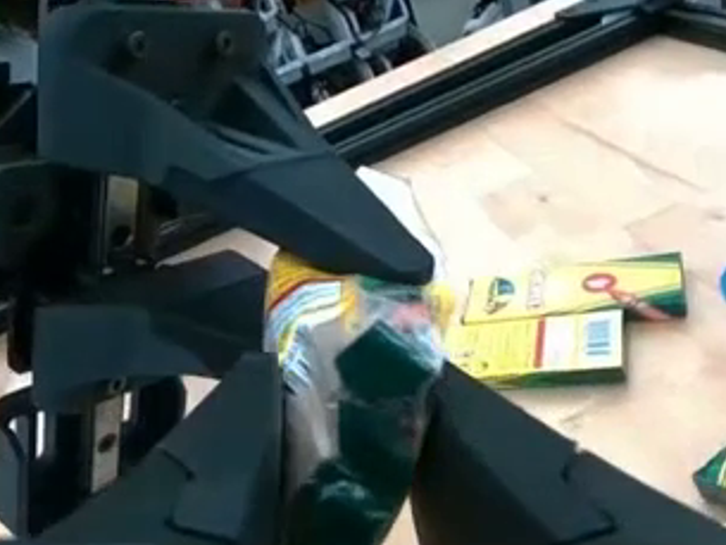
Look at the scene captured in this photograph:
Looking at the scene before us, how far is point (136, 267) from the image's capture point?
18.4 cm

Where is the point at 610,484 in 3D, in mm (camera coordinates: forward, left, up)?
(71, -21, -18)

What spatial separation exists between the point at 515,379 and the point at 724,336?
85 mm

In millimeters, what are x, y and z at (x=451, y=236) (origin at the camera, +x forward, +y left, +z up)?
(469, -50, 22)

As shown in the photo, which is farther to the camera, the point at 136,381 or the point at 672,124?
the point at 672,124

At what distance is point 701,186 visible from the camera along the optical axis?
43.0 centimetres

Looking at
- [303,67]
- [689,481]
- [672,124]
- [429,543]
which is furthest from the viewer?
[303,67]

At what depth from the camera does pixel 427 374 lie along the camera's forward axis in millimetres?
93

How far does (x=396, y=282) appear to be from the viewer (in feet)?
0.424

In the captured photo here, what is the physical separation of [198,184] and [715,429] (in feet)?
0.772

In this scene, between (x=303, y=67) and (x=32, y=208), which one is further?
(x=303, y=67)

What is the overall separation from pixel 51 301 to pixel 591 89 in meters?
0.486

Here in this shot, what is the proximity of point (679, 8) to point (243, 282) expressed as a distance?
0.525 meters

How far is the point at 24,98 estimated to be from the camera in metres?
0.161

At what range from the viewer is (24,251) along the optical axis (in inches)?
6.53

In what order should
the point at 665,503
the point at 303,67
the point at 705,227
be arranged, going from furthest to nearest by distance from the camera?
1. the point at 303,67
2. the point at 705,227
3. the point at 665,503

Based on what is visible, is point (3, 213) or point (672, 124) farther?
point (672, 124)

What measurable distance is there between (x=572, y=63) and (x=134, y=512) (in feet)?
1.956

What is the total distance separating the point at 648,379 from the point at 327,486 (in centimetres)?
27.0

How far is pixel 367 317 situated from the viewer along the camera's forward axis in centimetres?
9.8

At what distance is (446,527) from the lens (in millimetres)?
86

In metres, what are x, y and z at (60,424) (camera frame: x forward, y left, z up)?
(0.179, 0.073, -0.037)

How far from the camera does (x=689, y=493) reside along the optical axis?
0.282 m
